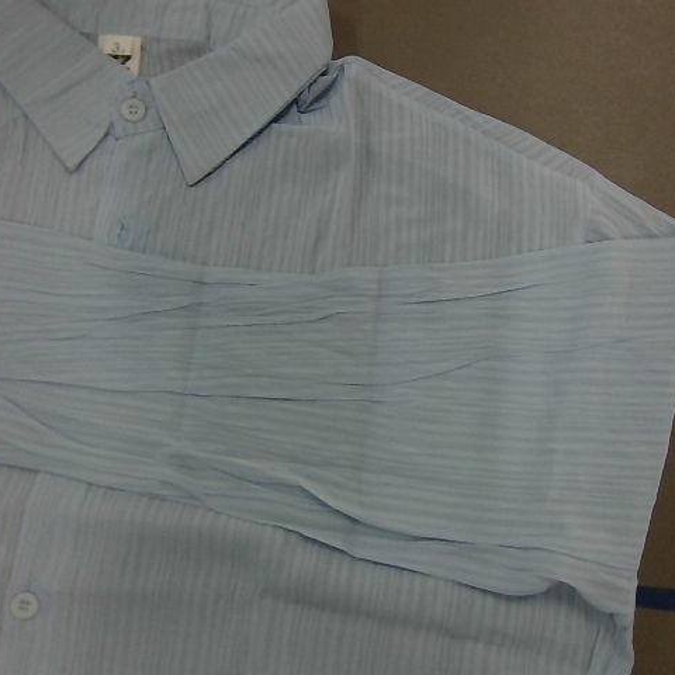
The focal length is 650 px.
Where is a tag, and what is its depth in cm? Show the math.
Position in the image: (123, 48)
Edges: (104, 53), (139, 55)
Size in pixels = sqrt((139 - 104)^2 + (55 - 53)^2) = 35 px
True size: about 2.0 cm
Distance from the camera = focal length * true size / size in pixels = 650 * 2.0 / 35 = 37.1 cm
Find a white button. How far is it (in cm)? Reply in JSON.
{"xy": [26, 605], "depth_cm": 30.9}
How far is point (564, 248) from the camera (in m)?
0.330
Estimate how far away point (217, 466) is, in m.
0.318
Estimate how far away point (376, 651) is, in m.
0.301
